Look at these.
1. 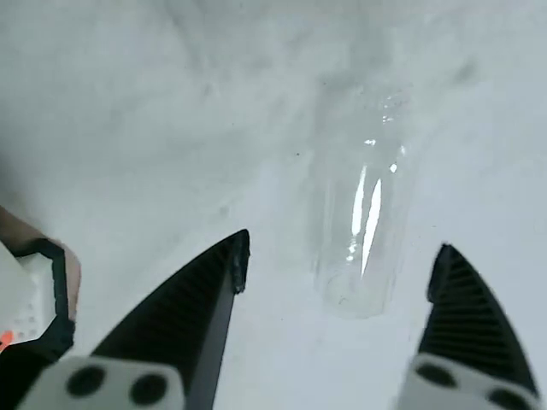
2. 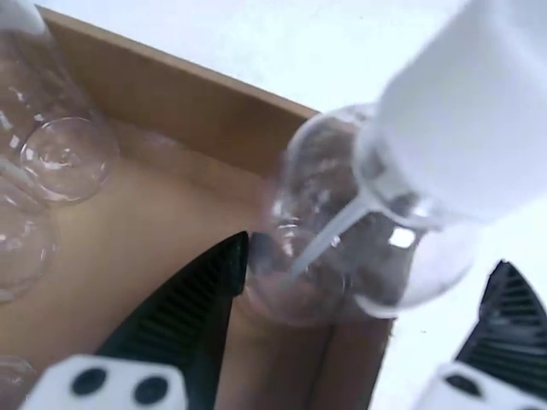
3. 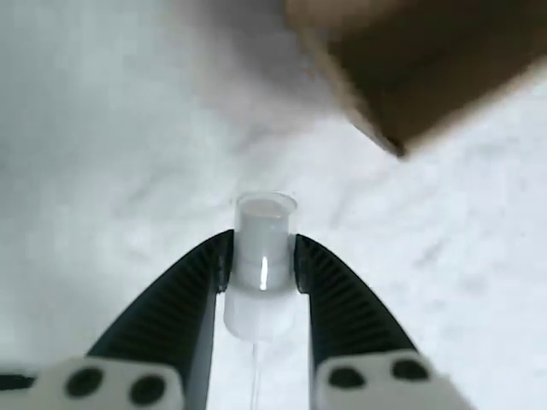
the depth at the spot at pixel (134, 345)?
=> 8.7 cm.
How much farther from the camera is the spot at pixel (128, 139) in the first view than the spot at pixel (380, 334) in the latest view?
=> 10.3 cm.
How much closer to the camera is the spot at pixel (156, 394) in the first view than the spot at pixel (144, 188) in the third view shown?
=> 9.4 cm.
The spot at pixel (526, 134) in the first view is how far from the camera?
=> 18.7 cm.
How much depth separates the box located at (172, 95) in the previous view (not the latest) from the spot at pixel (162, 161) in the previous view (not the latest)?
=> 3.1 cm.
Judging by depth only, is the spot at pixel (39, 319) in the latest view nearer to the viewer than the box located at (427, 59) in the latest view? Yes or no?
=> No.
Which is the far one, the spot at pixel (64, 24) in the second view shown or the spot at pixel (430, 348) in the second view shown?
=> The spot at pixel (430, 348) in the second view shown.
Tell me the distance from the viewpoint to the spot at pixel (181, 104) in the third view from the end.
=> 18.8 cm.
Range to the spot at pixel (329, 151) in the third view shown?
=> 16.3 cm.
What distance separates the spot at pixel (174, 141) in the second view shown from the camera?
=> 17.5 cm.
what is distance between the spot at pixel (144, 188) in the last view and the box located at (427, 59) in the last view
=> 12.8 cm.
